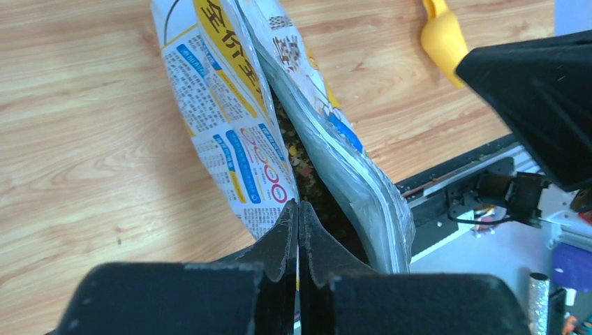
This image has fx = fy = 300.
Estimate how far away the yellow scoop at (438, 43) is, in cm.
43.6
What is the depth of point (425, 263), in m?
0.59
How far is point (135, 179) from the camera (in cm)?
35.8
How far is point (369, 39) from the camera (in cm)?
45.7
